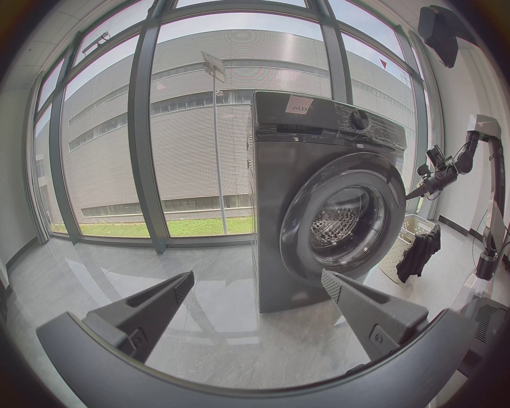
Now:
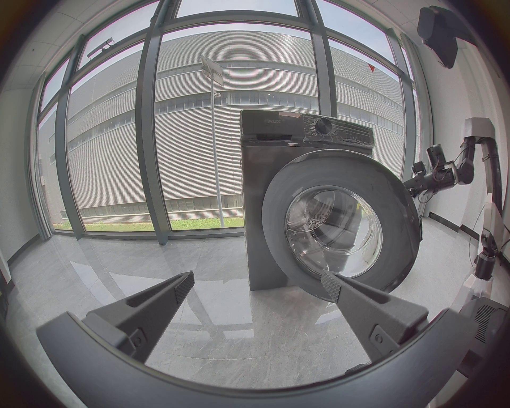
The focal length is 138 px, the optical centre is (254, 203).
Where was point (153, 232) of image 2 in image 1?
[149, 239]
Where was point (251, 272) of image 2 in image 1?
[262, 296]
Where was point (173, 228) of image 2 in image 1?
[172, 233]
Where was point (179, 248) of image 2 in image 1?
[178, 258]
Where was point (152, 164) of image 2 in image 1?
[147, 165]
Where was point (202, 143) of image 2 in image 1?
[202, 140]
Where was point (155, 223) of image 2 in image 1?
[151, 229]
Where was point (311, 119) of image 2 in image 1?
[345, 109]
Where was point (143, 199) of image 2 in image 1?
[138, 203]
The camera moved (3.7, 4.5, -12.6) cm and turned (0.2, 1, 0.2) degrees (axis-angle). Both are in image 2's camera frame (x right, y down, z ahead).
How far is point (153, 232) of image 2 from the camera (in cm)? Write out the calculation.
Match in image 1: (149, 239)
Lens distortion: too large to triangulate
Estimated depth ≈ 116.9 cm
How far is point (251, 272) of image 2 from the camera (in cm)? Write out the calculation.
Match in image 1: (262, 296)
Lens distortion: too large to triangulate
Estimated depth ≈ 60.7 cm
